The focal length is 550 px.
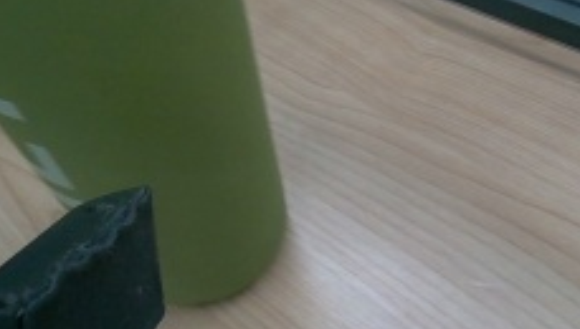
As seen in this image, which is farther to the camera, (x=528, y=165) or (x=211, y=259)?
(x=528, y=165)

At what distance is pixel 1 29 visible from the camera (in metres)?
0.109

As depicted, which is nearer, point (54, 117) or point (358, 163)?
point (54, 117)

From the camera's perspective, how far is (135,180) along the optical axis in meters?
0.146

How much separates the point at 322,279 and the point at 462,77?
12.9cm

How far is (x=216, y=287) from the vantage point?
19.7cm

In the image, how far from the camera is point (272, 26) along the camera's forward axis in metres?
0.312

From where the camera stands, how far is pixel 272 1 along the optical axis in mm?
328

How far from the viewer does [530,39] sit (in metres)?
0.281

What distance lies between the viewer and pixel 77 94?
0.400ft

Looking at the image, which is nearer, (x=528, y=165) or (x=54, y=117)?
(x=54, y=117)

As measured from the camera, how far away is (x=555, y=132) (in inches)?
9.42

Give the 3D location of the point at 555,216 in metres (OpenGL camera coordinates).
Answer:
(0.108, -0.021, -0.213)

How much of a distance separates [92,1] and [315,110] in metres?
0.167

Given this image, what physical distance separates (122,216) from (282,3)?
0.858 feet

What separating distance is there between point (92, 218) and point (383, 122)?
0.624ft

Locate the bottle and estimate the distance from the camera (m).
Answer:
[105, 64], 0.118 m

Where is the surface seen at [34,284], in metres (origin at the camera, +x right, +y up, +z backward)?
(-0.029, -0.014, -0.066)
